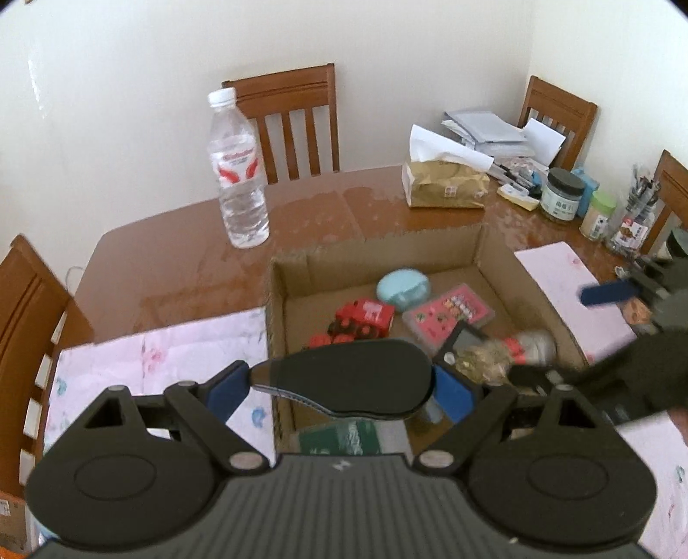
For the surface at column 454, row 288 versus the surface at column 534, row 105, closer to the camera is the surface at column 454, row 288.
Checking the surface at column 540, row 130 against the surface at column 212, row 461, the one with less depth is the surface at column 212, row 461.
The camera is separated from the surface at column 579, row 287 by 35.4 cm.
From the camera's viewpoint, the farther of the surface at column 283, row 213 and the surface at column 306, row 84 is the surface at column 306, row 84.
